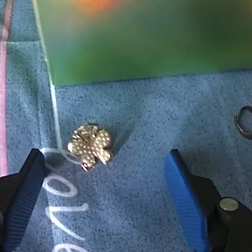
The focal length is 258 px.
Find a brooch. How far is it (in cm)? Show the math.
Location: (90, 147)
Endpoints: (72, 133), (110, 160)
Size in pixels = √((110 - 72)² + (160 - 133)²) = 47 px
True size ≈ 2.4 cm
Depth = focal length × true size / size in pixels = 258 × 2.4 / 47 = 13.2 cm
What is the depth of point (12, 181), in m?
0.088
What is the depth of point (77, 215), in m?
0.112
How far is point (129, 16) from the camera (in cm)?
10.6
